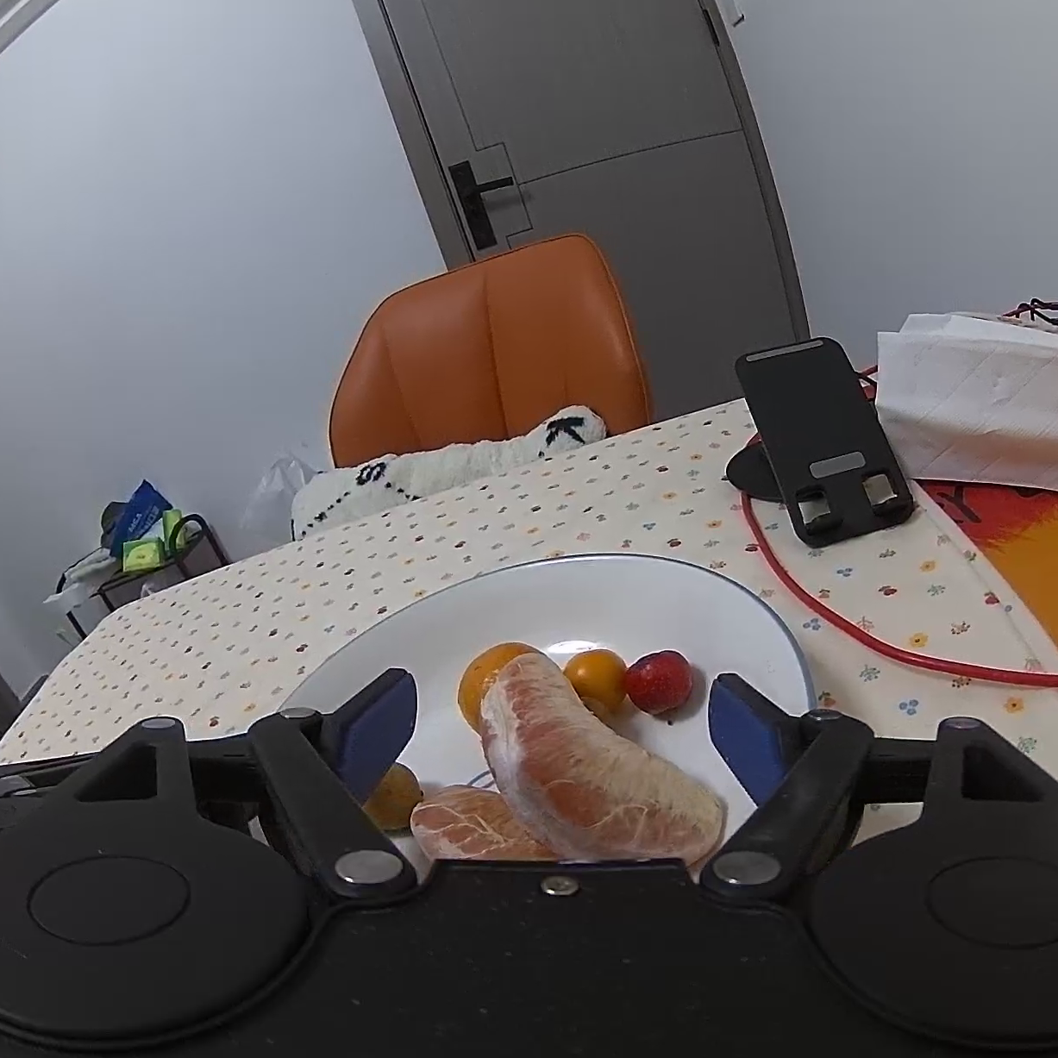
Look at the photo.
**In a depth map coloured red for near and blue for far, would the red fruit at x=658, y=684 be bluer than the peeled pink pomelo segment at x=591, y=793?**
yes

**With focus locked on the peeled pink pomelo segment at x=591, y=793, does the red fruit at x=658, y=684 sit in front of the focus or behind the focus?**
behind the focus

